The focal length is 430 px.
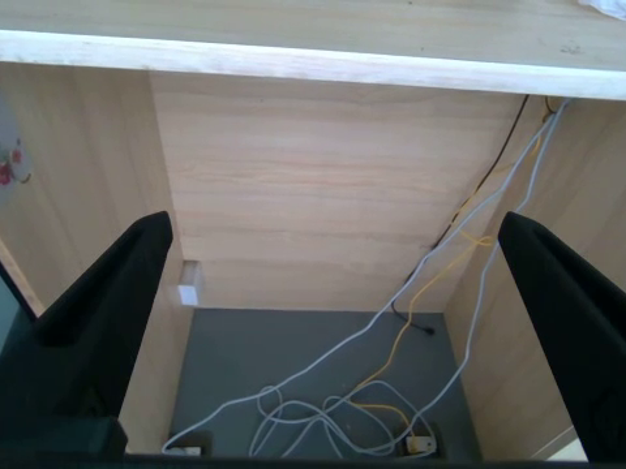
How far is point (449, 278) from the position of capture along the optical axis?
1158mm

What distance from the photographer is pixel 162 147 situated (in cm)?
83.7

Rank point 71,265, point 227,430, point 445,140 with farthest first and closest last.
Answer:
point 227,430 > point 445,140 > point 71,265

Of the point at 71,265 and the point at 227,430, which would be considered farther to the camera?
the point at 227,430

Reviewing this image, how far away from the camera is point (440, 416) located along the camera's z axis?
3.547 feet

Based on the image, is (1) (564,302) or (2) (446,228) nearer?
(1) (564,302)

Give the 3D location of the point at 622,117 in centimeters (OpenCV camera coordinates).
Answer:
(47.2, -17.8, 67.0)

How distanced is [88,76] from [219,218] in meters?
0.483

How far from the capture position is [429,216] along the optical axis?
1008 mm

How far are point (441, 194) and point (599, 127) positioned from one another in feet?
1.053

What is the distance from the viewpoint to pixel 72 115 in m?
0.478

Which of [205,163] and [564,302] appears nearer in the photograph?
[564,302]

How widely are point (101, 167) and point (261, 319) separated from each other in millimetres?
742

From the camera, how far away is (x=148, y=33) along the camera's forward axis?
0.777 feet

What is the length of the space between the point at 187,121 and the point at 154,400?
55.9 centimetres

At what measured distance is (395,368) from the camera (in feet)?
3.760

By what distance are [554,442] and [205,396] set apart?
2.501 feet

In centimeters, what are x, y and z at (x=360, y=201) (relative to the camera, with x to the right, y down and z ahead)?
(10.7, -7.1, 96.9)

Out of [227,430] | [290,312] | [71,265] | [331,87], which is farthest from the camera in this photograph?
[290,312]

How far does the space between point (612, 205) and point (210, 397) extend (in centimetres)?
93.4

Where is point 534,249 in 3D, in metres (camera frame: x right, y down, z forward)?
(0.059, 0.004, 0.117)

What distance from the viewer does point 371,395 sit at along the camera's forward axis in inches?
43.08

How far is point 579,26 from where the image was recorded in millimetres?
317
